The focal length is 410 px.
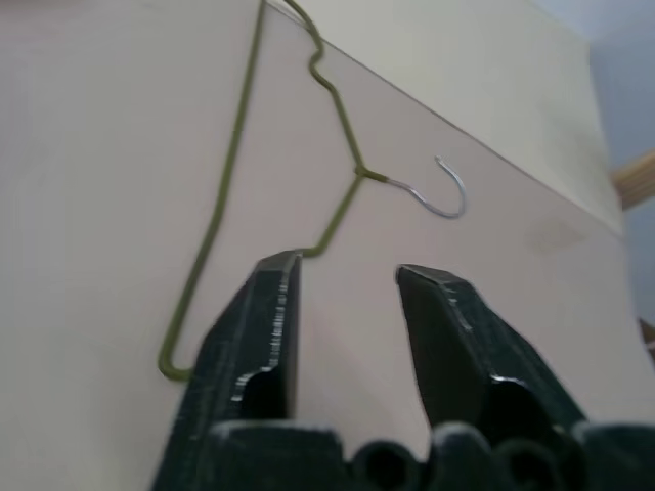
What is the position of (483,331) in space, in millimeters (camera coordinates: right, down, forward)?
(27, 14, 66)

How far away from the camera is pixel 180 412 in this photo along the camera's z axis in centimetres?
5.7

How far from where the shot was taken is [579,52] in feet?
2.139

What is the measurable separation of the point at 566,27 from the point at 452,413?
744 millimetres

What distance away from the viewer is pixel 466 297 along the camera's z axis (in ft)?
0.241

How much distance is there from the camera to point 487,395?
61 mm

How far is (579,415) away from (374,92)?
0.308m

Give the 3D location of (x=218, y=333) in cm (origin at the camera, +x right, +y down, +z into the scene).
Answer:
(-1.7, 1.5, 6.6)

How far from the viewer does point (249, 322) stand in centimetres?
6.6

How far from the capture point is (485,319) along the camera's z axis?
0.225 feet

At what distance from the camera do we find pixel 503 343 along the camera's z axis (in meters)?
0.065

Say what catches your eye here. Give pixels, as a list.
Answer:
- hanger (237, 132)

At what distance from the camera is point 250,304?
70 mm
